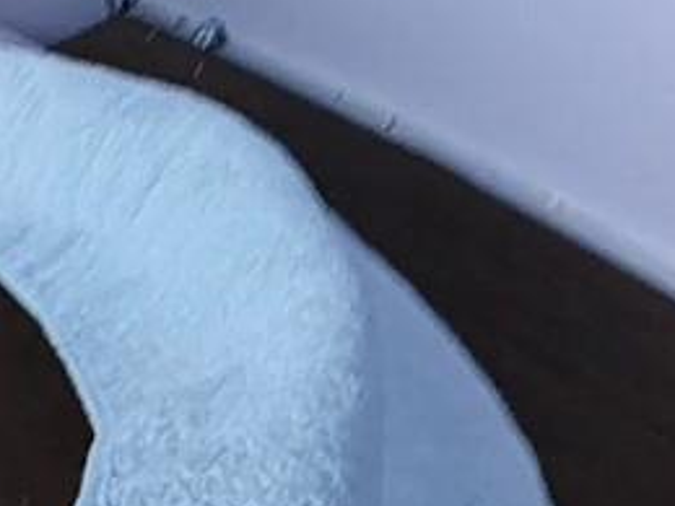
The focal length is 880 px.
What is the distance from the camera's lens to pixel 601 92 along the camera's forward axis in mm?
551

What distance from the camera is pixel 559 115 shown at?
1.941ft

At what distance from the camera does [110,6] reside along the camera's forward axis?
101.8 centimetres

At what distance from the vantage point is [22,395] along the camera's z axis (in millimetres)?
529

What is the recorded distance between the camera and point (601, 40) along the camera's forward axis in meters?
0.531

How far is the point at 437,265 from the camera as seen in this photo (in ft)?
1.903

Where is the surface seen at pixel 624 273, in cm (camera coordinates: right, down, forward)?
(18.8, 1.1, 56.0)

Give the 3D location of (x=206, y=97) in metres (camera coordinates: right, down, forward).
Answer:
(-0.117, -0.142, 0.784)

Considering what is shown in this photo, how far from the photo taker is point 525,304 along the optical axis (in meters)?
0.546

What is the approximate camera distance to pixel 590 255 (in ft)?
1.891

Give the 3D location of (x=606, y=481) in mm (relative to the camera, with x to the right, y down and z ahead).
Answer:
(143, 118, 439)

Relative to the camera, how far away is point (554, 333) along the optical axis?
52.5 centimetres
